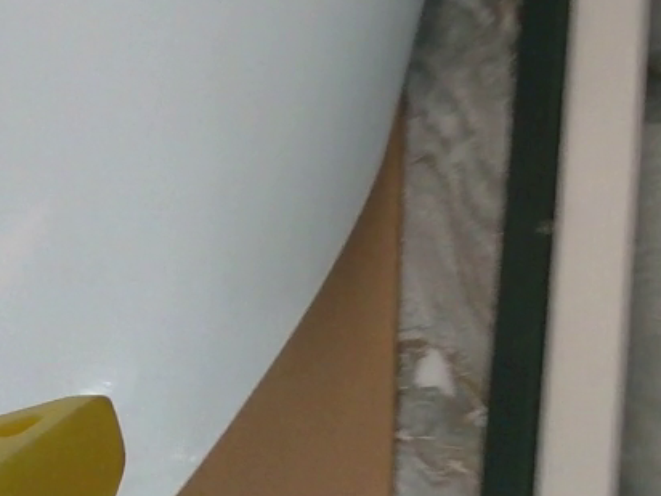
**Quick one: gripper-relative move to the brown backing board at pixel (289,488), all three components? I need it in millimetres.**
68 left, 202 down, 150 forward

